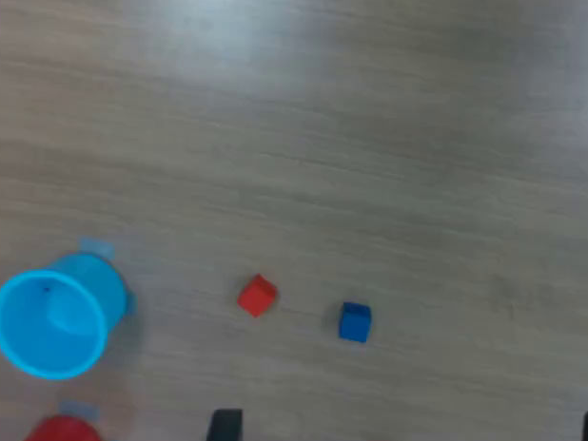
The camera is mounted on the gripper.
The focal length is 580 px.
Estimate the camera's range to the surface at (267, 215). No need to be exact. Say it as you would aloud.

Fifty-three centimetres

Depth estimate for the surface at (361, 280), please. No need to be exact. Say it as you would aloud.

Fifty-four centimetres

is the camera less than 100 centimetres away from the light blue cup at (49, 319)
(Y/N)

Y

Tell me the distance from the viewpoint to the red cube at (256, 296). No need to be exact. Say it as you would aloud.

Fifty-two centimetres

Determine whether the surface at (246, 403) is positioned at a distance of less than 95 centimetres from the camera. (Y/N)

Y

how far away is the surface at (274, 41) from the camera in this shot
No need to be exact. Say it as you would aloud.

Forty-nine centimetres

